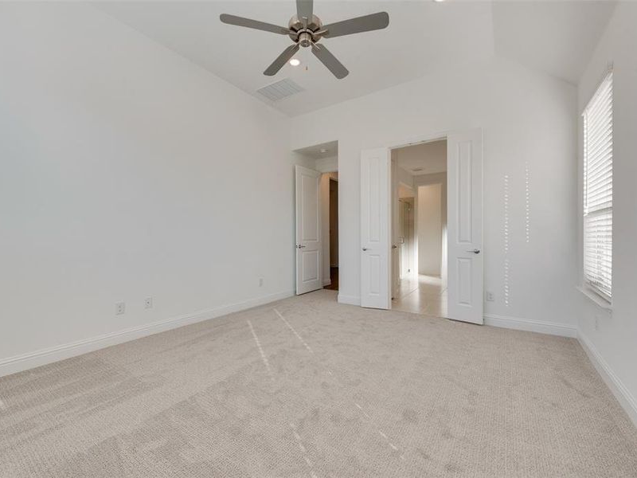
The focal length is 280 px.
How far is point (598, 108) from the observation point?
2.44m

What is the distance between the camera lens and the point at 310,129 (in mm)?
4882

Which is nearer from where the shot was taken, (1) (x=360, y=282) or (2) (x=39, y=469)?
(2) (x=39, y=469)

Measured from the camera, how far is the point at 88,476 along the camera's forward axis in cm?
125

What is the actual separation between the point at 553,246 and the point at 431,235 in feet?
16.3

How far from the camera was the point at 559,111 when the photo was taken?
3.06 m

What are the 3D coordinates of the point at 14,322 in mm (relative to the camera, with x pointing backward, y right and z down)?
(-2209, -2426, 664)

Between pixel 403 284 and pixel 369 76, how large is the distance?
4.39m

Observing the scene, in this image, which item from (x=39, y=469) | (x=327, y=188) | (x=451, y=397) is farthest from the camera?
(x=327, y=188)

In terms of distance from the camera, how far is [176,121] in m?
3.30

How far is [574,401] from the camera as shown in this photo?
1.80m

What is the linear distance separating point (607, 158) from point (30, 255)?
186 inches

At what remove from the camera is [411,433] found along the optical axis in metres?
1.50

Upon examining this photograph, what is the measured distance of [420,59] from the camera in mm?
3429

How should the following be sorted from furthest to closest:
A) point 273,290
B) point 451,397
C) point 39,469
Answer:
1. point 273,290
2. point 451,397
3. point 39,469

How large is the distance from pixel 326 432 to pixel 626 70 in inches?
114

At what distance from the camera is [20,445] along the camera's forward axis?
4.70 feet

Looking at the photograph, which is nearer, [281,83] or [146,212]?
[146,212]

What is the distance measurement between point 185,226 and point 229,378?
6.62 ft

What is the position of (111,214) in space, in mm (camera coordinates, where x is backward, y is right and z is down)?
(-2756, -2063, -242)

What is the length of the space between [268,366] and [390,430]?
43.3 inches

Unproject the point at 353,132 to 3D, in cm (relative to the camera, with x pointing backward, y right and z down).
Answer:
(-445, 56, -170)

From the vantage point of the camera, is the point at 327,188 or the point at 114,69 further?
the point at 327,188
